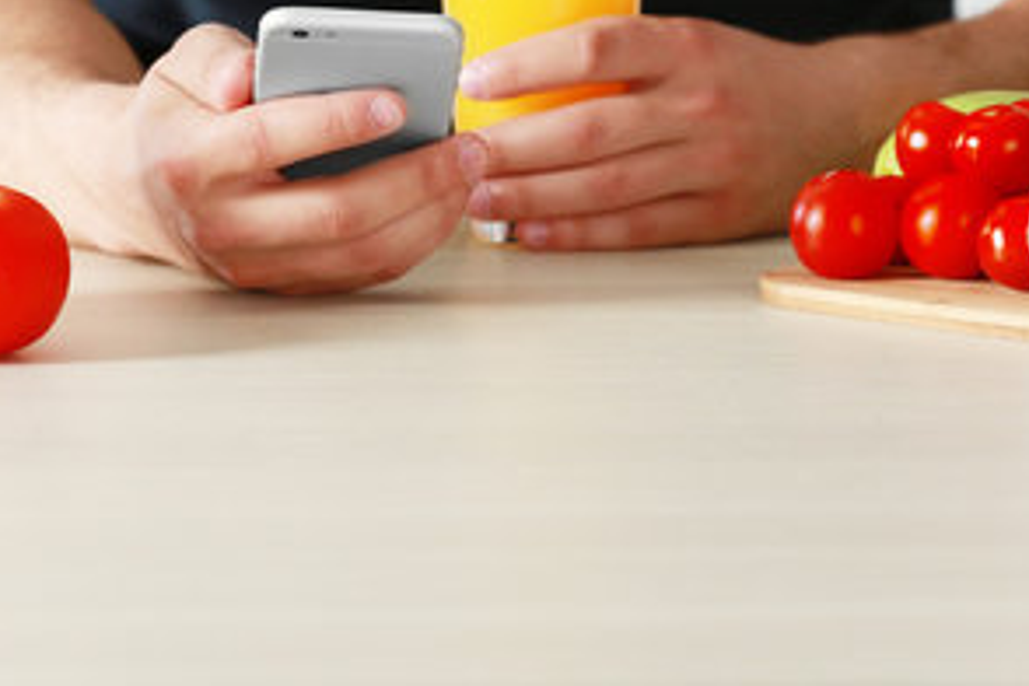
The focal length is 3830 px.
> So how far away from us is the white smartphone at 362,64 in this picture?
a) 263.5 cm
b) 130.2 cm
b) 130.2 cm
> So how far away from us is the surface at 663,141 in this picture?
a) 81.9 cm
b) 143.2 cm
b) 143.2 cm
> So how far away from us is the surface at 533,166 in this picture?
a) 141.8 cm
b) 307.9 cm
a) 141.8 cm
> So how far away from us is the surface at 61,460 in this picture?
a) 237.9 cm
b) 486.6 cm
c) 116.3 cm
c) 116.3 cm
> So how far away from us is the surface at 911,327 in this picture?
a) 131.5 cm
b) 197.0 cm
a) 131.5 cm
